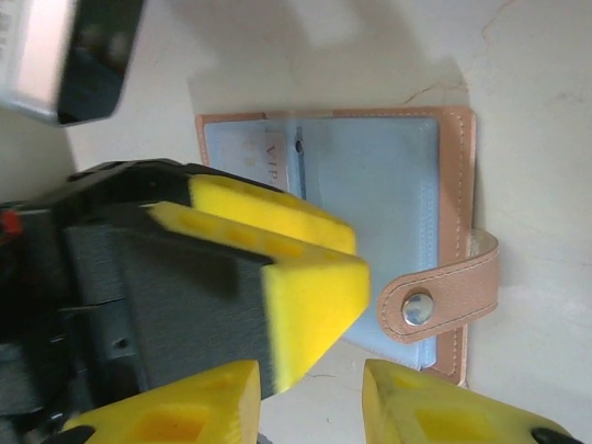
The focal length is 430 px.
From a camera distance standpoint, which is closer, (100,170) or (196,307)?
(196,307)

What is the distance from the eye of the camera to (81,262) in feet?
0.332

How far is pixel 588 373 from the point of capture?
128 mm

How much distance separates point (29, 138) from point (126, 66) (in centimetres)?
3.7

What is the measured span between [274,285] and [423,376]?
37 mm

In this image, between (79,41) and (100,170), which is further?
(100,170)

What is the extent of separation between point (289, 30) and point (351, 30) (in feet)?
0.109

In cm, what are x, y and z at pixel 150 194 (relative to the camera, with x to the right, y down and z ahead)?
(-5.1, -1.0, 15.1)

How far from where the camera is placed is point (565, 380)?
134 millimetres

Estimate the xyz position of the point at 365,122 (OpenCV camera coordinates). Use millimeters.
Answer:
(26, -37, 160)

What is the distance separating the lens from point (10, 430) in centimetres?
9.9

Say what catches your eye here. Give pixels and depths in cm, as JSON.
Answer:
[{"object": "card holder", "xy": [396, 216], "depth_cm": 15.8}]

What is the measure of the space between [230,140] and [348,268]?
13.2 centimetres

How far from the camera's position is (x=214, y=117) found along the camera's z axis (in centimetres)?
23.9

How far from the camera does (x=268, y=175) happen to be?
0.684 feet

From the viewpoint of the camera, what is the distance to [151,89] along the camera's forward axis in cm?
28.3

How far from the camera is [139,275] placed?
0.098m
